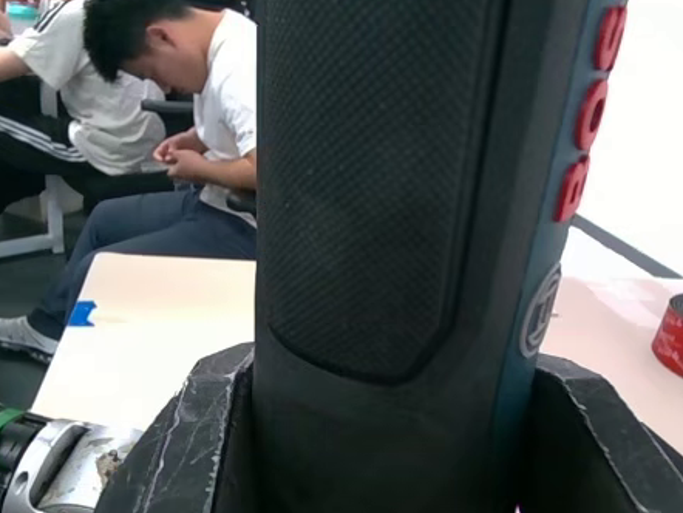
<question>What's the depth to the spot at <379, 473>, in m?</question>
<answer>around 0.067 m</answer>
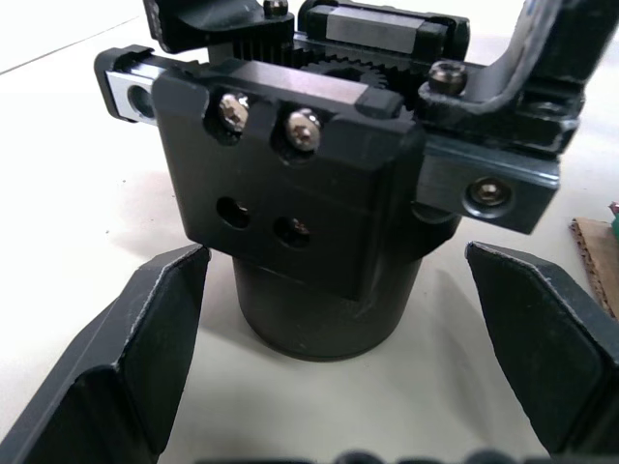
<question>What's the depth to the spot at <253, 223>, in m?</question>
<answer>around 0.060 m</answer>
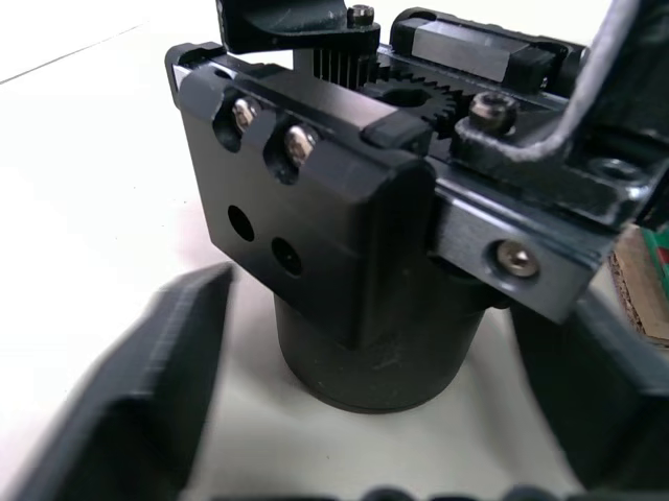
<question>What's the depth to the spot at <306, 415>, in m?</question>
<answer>around 0.089 m</answer>
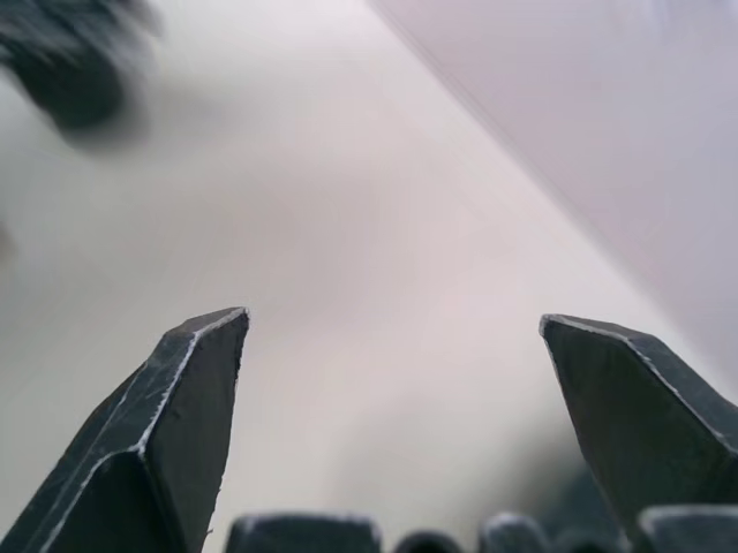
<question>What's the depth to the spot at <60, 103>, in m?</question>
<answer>around 0.214 m</answer>
